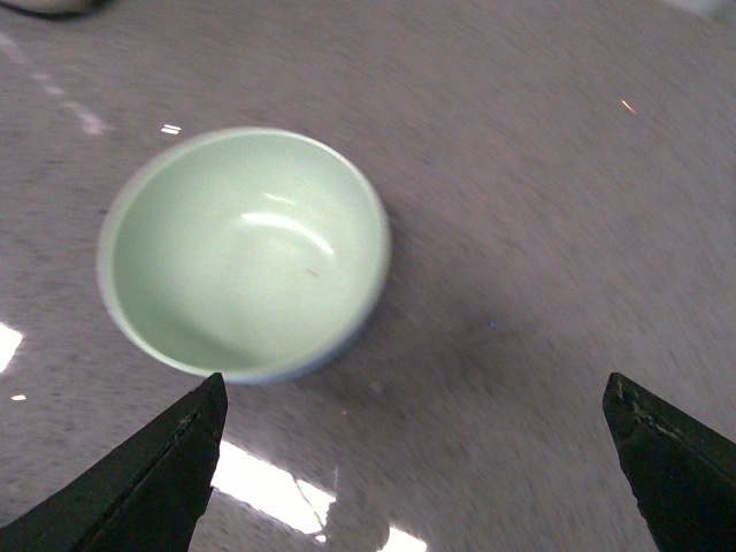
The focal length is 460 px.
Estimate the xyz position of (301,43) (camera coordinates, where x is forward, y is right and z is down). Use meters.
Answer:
(0.328, -0.048, -0.172)

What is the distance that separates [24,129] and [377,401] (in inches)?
11.63

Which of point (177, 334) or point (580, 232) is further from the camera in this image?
point (580, 232)

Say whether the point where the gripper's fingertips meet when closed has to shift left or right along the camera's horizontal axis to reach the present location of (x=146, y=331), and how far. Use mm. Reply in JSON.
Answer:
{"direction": "left", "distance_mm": 110}

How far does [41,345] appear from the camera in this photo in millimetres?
265

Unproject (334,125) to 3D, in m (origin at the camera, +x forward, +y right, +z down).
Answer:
(0.310, -0.023, -0.106)

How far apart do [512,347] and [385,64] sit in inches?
8.38

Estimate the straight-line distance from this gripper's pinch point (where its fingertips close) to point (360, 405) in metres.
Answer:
0.167

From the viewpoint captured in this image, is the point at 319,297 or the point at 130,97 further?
the point at 130,97

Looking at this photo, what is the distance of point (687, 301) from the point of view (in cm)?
27.7

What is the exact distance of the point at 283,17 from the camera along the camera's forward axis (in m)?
0.333

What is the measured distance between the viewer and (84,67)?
0.319m

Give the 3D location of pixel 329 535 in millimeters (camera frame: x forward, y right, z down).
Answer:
(242, -21, 135)

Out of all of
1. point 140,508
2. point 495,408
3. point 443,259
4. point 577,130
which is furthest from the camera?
point 577,130

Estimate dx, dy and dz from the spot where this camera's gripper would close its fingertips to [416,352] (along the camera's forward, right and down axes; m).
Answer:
(0.168, 0.020, 0.019)

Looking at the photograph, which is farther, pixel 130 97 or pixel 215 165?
pixel 130 97

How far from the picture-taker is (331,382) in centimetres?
26.3

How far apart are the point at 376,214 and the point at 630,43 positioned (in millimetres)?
261

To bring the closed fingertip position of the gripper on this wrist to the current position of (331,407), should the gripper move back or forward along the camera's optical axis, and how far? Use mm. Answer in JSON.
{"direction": "forward", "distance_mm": 159}

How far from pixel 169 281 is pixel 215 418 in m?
0.168

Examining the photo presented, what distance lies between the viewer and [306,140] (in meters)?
0.233

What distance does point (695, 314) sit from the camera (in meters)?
0.275

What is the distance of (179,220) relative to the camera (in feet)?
0.822

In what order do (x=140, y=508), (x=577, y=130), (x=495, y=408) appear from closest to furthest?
(x=140, y=508)
(x=495, y=408)
(x=577, y=130)

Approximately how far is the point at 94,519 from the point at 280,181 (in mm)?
220

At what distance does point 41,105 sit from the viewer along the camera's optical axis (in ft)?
1.019

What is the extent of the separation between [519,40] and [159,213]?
27.6cm
